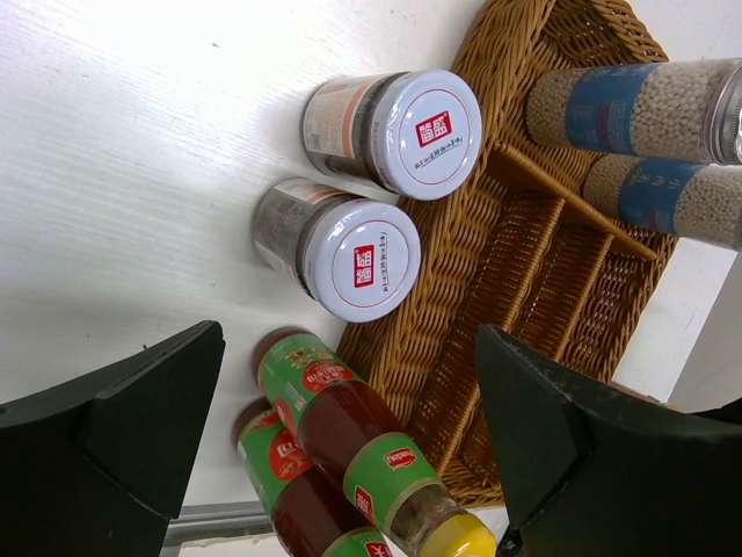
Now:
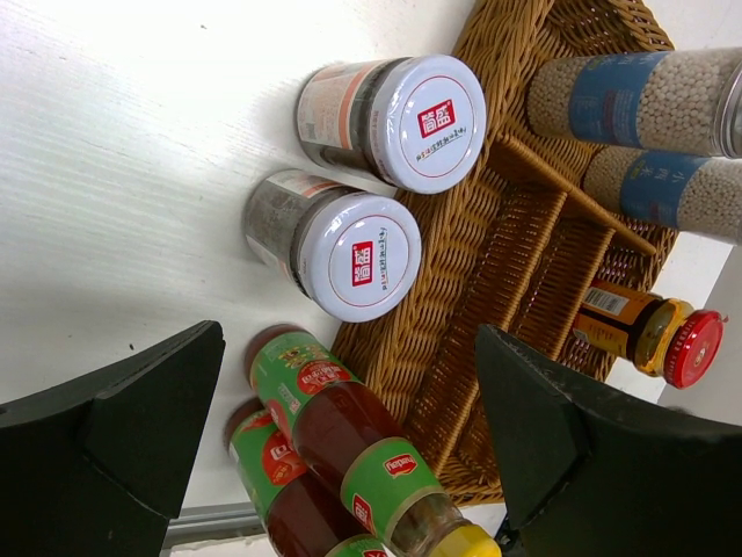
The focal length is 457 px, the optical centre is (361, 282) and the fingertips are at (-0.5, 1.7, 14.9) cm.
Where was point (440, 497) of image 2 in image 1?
[438, 489]
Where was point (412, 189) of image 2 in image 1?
[412, 196]
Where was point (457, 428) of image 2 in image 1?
[459, 429]
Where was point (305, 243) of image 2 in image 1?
[309, 247]
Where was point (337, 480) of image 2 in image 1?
[340, 474]
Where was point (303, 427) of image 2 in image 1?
[307, 424]
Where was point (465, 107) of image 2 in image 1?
[461, 118]
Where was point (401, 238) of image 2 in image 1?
[401, 242]
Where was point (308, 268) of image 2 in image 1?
[313, 271]
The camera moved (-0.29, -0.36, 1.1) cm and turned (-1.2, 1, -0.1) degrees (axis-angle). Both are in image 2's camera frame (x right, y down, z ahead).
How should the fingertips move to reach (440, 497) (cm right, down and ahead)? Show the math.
Match in image 1: (438, 489)
Lens distortion: small
With the camera's turn undone = (438, 489) rotated by (1.2, -1, 0.1) degrees = (429, 477)
Parallax in y = 477 - 497 = -20 px
Pixels from centre = 477 - 282 = 195 px
Depth = (focal length * move down - pixels from centre * move ahead) / parallax = (457 * (-0.36) - 195 * 1.1) / (-20) = (-164.52 - 214.5) / (-20) = -379.02 / (-20) = 19.0 cm
Right of the camera = (x - centre x) * depth / focal length = (440 - 361) * 19.0 / 457 = 3.3 cm
Down from the camera = (y - centre y) * depth / focal length = (497 - 282) * 19.0 / 457 = 8.9 cm
From the fingertips = (right, down, depth) - fingertips = (3.3, 8.9, 19.0) - (-0.5, 1.7, 14.9) = (3.8, 7.2, 4.1) cm
Between the fingers? no
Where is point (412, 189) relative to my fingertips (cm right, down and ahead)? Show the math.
Match in image 1: (412, 196)
Lens distortion: small
With the camera's turn undone = (412, 196) rotated by (1.2, -1, 0.1) degrees = (404, 186)
Parallax in x = 404 - 412 = -8 px, too small to triangulate
Depth by eye ~ 21.1 cm
Right of the camera = (x - centre x) * depth / focal length = (412 - 361) * 21.1 / 457 = 2.4 cm
Down from the camera = (y - centre y) * depth / focal length = (189 - 282) * 21.1 / 457 = -4.3 cm
From the fingertips = (right, down, depth) - fingertips = (2.4, -4.3, 21.1) - (-0.5, 1.7, 14.9) = (2.9, -6.0, 6.2) cm
Between the fingers? no
